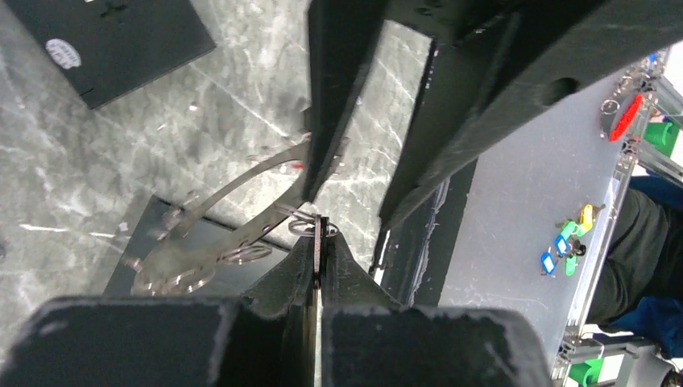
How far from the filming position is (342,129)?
108 millimetres

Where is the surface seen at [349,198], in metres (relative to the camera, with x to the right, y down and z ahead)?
(0.010, 0.003, 0.380)

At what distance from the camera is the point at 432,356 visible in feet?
0.10

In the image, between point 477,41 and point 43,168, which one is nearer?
point 477,41

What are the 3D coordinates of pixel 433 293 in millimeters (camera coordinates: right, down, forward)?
(126, 132, 468)

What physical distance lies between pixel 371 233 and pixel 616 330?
0.86 metres

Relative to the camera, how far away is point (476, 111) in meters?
0.10

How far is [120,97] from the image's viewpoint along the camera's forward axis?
0.862ft

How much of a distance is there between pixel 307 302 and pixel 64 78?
275 mm

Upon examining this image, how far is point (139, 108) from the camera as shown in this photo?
270 millimetres

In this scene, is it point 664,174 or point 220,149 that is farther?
point 664,174

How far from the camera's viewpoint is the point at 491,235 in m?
0.51

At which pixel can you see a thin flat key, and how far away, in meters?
(320,235), 0.127 meters

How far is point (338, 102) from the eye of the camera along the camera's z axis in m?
0.10

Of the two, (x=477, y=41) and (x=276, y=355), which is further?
(x=477, y=41)

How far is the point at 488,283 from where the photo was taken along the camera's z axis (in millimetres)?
528

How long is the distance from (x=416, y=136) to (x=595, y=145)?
2.093ft

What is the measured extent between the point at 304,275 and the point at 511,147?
0.48 metres
